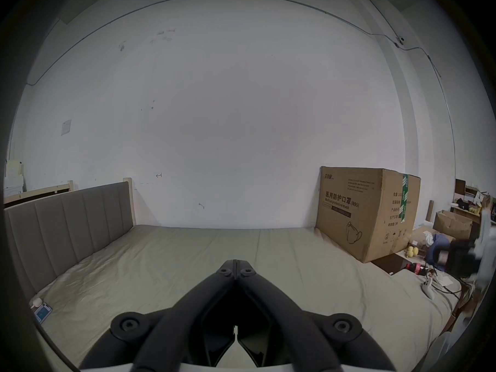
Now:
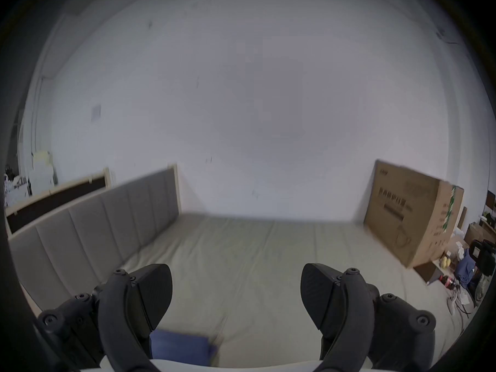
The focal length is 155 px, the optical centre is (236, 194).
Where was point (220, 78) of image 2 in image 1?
[172, 98]
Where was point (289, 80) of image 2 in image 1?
[232, 98]
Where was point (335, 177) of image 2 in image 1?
[279, 185]
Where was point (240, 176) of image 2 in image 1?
[187, 187]
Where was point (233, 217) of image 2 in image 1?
[182, 228]
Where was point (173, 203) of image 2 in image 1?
[127, 214]
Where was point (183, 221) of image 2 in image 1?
[136, 231]
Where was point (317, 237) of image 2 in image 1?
[261, 241]
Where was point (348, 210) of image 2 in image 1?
[296, 215]
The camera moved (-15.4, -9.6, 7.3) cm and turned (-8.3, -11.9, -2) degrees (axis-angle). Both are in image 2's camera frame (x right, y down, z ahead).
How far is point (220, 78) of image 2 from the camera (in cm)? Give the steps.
Same point in image 1: (172, 98)
Lens distortion: too large to triangulate
Depth ~ 88.0 cm
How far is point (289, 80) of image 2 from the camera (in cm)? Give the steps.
Same point in image 1: (232, 98)
Lens distortion: too large to triangulate
Depth ~ 80.9 cm
